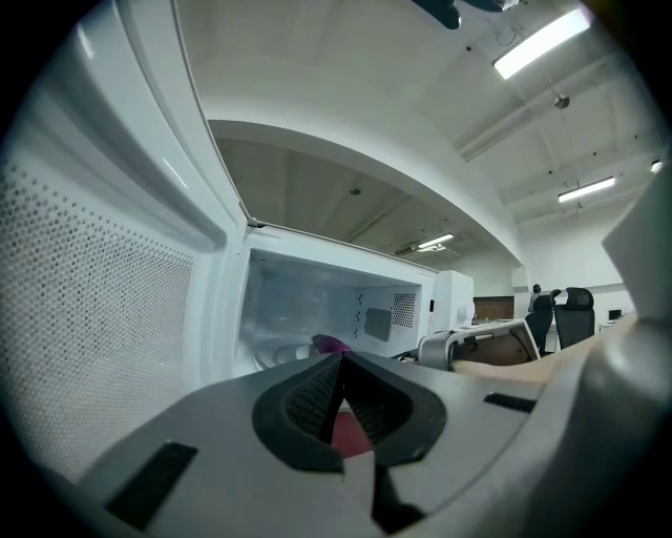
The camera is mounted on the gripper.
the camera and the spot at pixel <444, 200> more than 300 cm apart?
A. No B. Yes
A. No
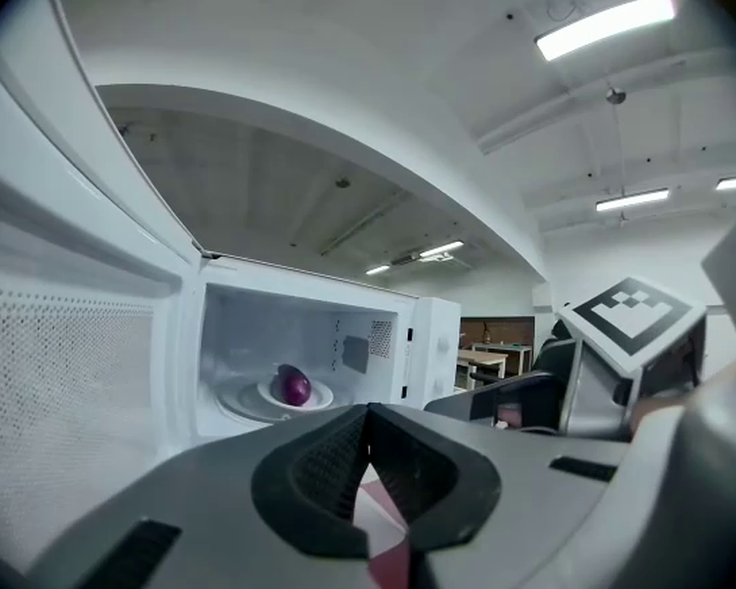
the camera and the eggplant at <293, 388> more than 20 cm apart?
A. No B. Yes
B. Yes
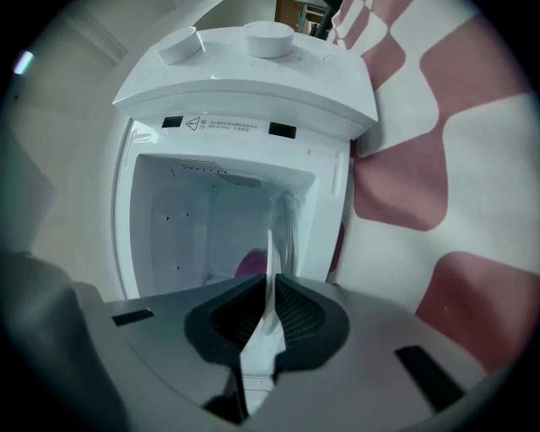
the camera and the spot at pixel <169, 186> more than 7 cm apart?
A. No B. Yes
B. Yes
